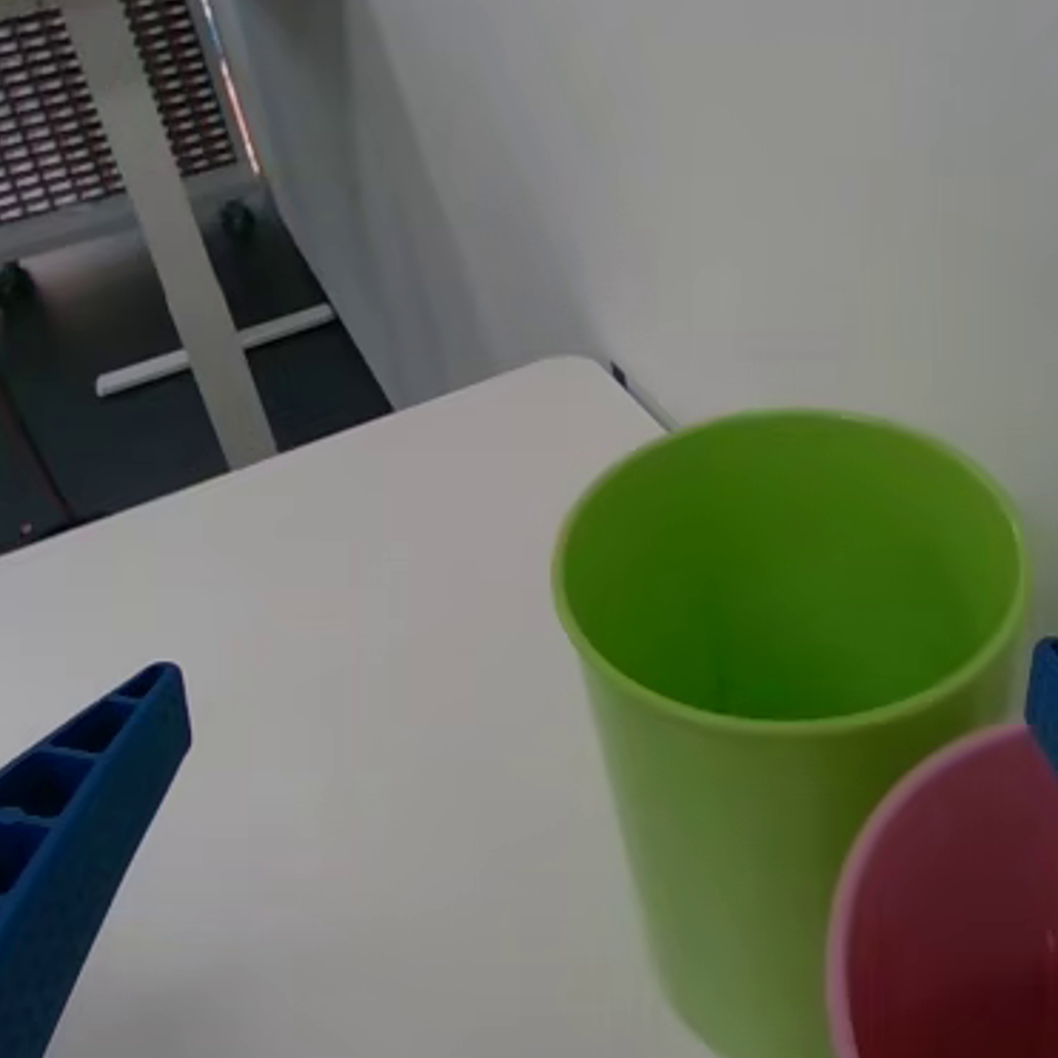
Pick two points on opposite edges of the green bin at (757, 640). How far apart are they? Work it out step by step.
True size ≈ 22.0 cm
Opposite edges: (645, 924), (872, 422)
Size in the image = √((872 − 645)² + (924 − 422)²) = 551 px
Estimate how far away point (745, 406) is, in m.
0.730
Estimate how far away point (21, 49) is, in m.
3.038
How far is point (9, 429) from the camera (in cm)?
254.8
